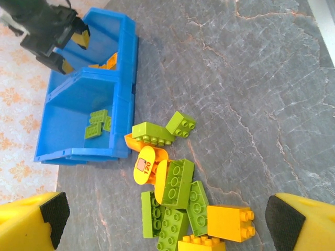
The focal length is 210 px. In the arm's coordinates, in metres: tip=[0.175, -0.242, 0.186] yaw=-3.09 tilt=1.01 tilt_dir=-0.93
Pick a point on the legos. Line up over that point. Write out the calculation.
Legos: at (177, 184)
Where the gripper would land: (280, 197)
Error right in the image ≈ -0.115 m
Error up in the image ≈ 0.018 m
Image right, in the arm's axes = (cos(yaw), sin(yaw)) = (cos(-3.09), sin(-3.09)) = (-0.999, -0.052)
Image up, in the arm's axes = (-sin(yaw), cos(yaw)) = (0.052, -0.999)
Move = error right * image right + error up * image up = -0.115 * (-0.999, -0.052) + 0.018 * (0.052, -0.999) = (0.116, -0.012) m
Goal = tip + move = (0.175, -0.242) + (0.116, -0.012) = (0.291, -0.254) m
Length of the move = sqrt(0.116^2 + (-0.012)^2) = 0.117 m
Already lined up (within 0.02 m)? 0.117 >= 0.02, so no
